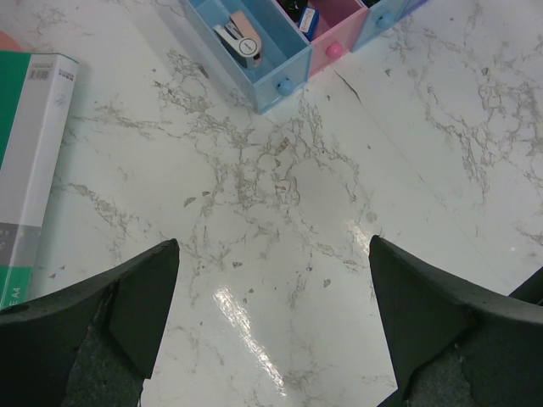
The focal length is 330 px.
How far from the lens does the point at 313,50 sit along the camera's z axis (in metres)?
0.35

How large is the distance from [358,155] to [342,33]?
137 millimetres

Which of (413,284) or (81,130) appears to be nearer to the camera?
(413,284)

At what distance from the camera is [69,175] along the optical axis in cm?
38.6

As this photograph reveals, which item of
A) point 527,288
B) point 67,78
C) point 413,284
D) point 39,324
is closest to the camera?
point 39,324

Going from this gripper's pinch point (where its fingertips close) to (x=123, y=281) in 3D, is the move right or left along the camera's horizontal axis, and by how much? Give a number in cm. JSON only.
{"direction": "left", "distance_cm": 4.3}

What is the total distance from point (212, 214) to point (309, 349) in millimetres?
187

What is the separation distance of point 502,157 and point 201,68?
390 mm

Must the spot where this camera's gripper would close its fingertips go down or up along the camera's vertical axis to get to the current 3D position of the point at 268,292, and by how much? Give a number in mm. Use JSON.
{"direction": "down", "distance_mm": 80}

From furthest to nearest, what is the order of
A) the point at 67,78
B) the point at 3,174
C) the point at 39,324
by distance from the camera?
the point at 67,78
the point at 3,174
the point at 39,324

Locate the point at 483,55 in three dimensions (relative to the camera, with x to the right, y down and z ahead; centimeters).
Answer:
(26.9, -19.4, 42.7)

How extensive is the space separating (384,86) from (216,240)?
280 millimetres

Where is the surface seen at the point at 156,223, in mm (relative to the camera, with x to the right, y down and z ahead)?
(-138, 22, 382)

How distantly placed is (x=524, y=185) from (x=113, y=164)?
0.50 m

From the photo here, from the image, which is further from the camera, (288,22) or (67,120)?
(67,120)

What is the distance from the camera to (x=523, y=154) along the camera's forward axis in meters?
0.41

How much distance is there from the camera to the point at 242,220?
0.39m

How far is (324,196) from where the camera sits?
1.290 feet

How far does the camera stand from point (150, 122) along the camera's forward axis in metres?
0.40

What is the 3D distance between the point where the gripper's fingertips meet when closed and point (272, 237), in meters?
0.24

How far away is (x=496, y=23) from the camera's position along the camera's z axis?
1.426 ft

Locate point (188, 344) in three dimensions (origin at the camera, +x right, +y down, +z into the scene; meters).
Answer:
(-0.096, 0.154, 0.364)

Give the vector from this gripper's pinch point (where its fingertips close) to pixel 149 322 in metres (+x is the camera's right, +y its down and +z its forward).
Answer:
(-0.043, 0.023, -0.032)

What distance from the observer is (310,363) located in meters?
0.37

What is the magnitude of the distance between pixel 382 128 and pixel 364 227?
0.12 m

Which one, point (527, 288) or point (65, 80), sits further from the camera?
point (527, 288)

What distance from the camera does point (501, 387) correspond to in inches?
2.57
